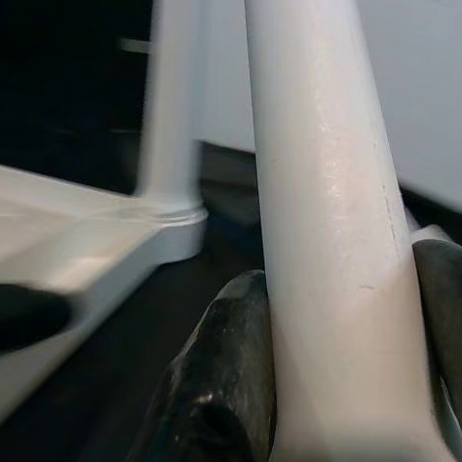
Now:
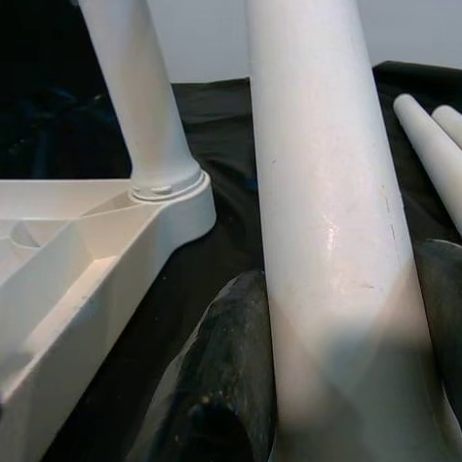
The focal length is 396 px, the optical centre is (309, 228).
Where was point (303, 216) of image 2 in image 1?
moved
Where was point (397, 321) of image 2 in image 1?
moved
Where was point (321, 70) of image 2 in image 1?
moved
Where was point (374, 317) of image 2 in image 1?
moved
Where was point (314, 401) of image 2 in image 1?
moved
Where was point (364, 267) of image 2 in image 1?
moved
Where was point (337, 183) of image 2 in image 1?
moved
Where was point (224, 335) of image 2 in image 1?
on the gripper
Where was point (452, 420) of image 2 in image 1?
on the gripper
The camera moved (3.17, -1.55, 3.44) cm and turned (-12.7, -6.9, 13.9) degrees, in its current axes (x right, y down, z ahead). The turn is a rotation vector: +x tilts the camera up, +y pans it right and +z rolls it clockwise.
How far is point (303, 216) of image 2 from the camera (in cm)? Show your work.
In image 1: it moved, so can't triangulate
Depth by eye ≈ 8.8 cm
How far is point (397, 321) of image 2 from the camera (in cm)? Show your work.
In image 1: it moved, so can't triangulate
Depth by eye ≈ 7.8 cm
